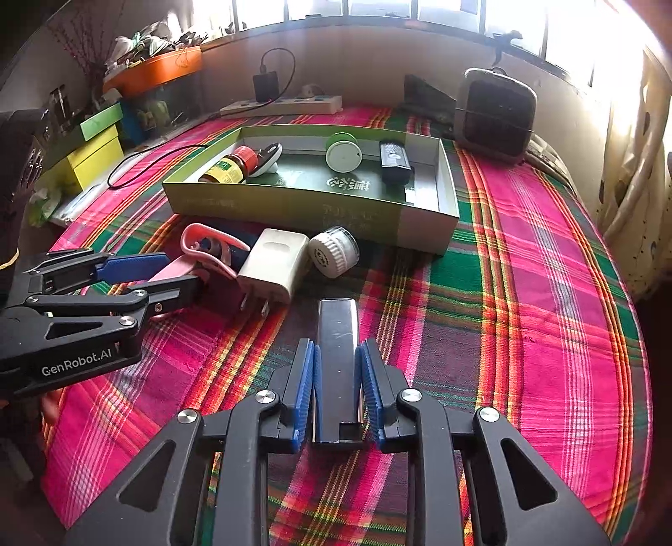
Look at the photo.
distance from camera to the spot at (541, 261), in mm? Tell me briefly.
From the viewpoint of this photo, the spot at (541, 261) is 167 millimeters away.
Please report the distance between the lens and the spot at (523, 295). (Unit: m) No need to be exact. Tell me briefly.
Looking through the camera, the spot at (523, 295) is about 0.15 meters away.
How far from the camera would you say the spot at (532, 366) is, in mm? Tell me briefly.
The camera is separated from the spot at (532, 366) by 114 millimeters.
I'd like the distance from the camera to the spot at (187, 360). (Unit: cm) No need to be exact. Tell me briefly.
Measured from the camera, the spot at (187, 360) is 12 centimeters away.
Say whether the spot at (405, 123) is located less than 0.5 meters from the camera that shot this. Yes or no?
Yes
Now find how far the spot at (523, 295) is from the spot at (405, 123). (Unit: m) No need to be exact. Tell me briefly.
Measured point to point, the spot at (405, 123) and the spot at (523, 295) are 0.36 meters apart.
